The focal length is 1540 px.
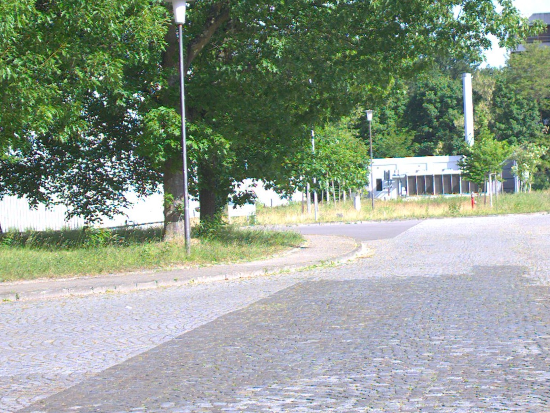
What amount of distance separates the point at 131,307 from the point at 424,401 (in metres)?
10.7

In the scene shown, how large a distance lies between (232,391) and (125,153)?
27.5 metres

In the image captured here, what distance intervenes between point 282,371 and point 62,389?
1.83 m

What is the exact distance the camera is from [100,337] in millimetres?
16529

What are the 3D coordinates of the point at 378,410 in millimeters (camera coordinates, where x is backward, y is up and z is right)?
(-10348, -1361, 696)

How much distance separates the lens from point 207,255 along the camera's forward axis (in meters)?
30.9

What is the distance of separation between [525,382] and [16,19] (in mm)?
12377

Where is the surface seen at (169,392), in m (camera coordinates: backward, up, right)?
(-11.56, -1.38, -0.79)

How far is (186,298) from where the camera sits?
22.7 metres

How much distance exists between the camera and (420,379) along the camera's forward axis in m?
12.0

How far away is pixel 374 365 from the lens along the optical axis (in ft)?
42.6

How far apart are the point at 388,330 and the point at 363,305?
3285 mm

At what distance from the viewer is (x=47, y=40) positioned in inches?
956

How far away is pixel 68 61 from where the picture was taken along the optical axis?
23912 mm

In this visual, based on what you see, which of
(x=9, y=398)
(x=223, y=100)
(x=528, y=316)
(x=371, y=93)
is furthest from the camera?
(x=371, y=93)

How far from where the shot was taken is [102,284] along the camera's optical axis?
2587 cm

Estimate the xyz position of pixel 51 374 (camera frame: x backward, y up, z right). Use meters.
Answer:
(-13.18, -1.42, -1.90)

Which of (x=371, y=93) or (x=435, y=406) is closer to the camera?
(x=435, y=406)

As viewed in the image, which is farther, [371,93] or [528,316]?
[371,93]

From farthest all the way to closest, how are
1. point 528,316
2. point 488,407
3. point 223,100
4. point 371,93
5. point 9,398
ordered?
point 371,93
point 223,100
point 528,316
point 9,398
point 488,407

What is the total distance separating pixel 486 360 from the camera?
13.1 meters

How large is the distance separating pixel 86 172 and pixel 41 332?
21077 mm

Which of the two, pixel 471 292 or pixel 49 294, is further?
pixel 49 294
